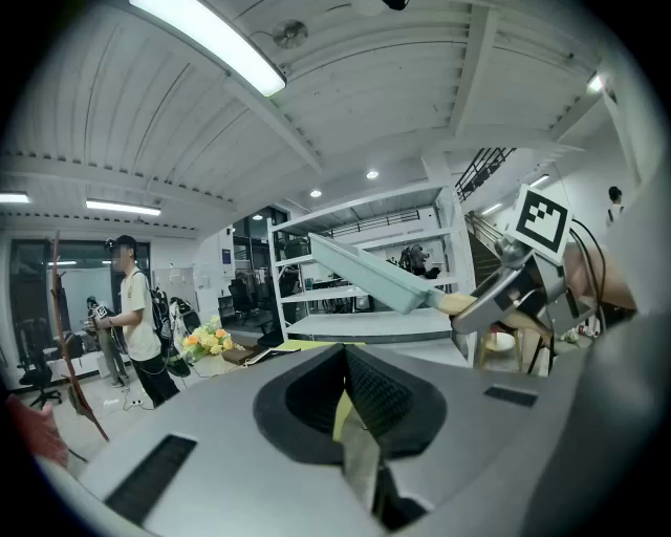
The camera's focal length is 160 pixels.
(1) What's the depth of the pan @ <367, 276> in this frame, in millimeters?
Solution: The pan @ <367, 276> sits about 184mm away.
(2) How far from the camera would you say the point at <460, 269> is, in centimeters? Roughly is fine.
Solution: 144cm, roughly.
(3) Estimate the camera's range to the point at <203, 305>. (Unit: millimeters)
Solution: That's 3010mm.
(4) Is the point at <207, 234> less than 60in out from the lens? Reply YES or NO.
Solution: NO
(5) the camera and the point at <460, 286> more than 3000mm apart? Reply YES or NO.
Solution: NO
